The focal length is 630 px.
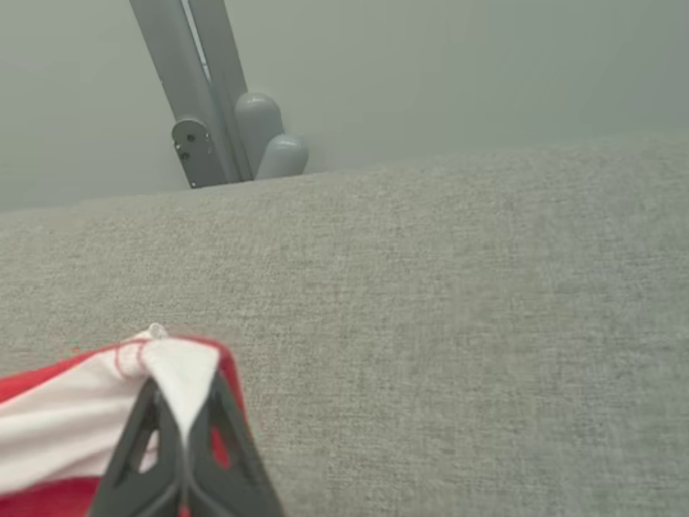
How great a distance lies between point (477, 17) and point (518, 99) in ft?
0.23

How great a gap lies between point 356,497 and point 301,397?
0.112 ft

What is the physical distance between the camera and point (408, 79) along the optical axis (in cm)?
49.9

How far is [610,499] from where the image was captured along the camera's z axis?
156 mm

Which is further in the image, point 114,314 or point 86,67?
point 86,67

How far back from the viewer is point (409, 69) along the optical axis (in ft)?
1.61

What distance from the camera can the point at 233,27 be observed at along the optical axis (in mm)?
476

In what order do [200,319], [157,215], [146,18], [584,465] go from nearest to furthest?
1. [584,465]
2. [200,319]
3. [157,215]
4. [146,18]

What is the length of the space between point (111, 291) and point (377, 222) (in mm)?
100

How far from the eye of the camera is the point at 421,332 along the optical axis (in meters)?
0.20

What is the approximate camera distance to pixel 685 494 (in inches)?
6.15

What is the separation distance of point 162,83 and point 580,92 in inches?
11.67

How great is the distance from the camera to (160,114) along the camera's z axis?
20.31 inches

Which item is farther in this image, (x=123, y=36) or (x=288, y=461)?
(x=123, y=36)

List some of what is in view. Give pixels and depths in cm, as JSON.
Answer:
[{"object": "grey metal post", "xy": [187, 44], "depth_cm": 48.2}]

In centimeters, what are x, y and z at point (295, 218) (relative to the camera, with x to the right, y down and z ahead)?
(-1.9, -1.5, 24.8)

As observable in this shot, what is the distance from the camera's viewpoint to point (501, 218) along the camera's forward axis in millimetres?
229

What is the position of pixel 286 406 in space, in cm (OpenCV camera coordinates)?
(-1.6, 4.2, 18.1)
